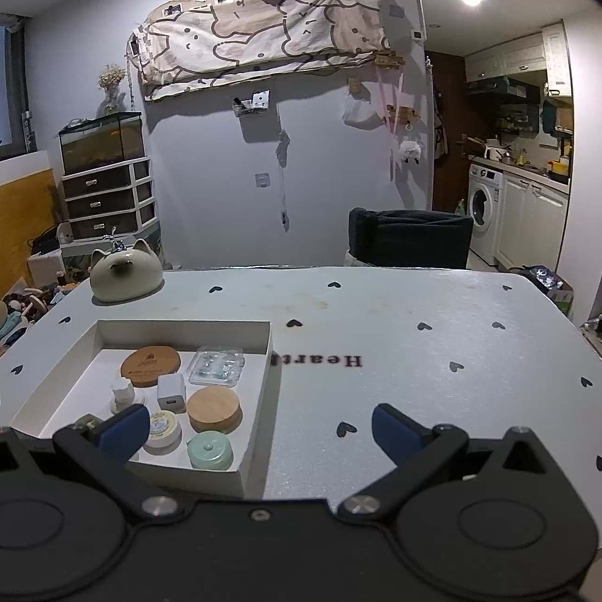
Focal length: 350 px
Input: Does the width of the wooden round lid near (213, 408) exceed 4.8 cm? Return JSON.
Output: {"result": true}
Input: For this image, determine the depth of the wooden round lid near (213, 408). In centimeters, please. Return JSON.
Output: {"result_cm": 41.4}
